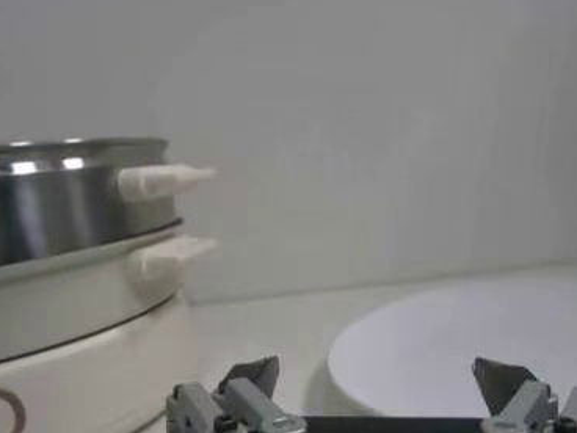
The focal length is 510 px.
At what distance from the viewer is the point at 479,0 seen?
2.016ft

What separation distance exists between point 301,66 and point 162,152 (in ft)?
0.903

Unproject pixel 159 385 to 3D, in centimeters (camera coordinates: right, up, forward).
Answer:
(-10.0, -13.2, 40.9)

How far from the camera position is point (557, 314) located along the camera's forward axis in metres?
0.459

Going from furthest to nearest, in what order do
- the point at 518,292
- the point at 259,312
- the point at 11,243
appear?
1. the point at 259,312
2. the point at 518,292
3. the point at 11,243

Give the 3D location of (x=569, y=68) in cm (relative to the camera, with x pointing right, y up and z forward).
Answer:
(35.4, 18.7, 61.4)

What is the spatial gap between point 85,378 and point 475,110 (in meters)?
0.528

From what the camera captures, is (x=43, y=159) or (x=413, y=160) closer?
(x=43, y=159)

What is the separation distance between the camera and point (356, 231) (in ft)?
2.245

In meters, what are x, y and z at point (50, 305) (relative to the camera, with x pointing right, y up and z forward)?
(-0.153, -0.058, 0.353)

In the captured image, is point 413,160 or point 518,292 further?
point 413,160

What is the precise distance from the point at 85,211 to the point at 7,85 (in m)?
0.422

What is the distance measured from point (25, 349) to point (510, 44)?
0.599 m

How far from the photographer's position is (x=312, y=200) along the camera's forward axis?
2.240ft

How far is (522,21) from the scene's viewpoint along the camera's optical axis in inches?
24.09

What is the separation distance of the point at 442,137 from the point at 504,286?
21.4 centimetres

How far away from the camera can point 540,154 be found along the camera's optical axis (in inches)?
25.11

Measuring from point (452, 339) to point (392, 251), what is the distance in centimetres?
23.8

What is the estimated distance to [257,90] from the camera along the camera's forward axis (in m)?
0.666

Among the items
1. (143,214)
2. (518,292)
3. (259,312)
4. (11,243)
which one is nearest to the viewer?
(11,243)

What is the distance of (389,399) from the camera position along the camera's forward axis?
0.337 meters

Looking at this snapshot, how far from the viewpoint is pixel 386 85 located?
2.121 ft
